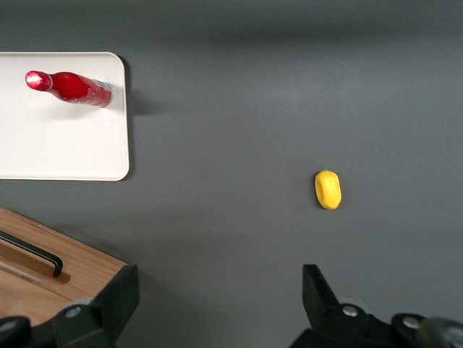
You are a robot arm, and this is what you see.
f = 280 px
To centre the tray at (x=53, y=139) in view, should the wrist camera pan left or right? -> left
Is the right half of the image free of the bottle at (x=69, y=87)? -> yes
